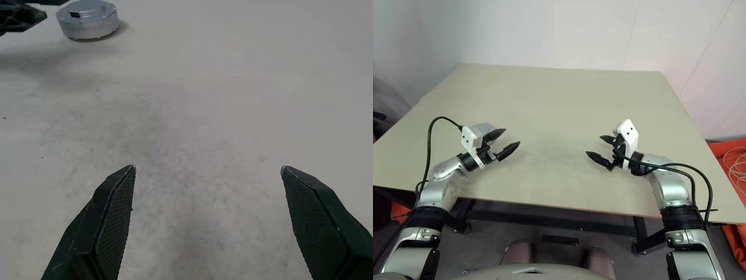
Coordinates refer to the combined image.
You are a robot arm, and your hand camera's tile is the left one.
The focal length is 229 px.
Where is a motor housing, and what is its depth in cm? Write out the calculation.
Pixel: (87, 20)
Endpoints: (58, 22), (116, 16)
Size in pixels = √((116 - 58)² + (22 - 16)²) = 58 px
Real size ≈ 8.6 cm
Distance = focal length × real size / size in pixels = 229 × 8.6 / 58 = 34.0 cm
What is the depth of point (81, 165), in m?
0.189
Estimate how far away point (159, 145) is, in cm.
20.1
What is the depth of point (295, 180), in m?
0.090
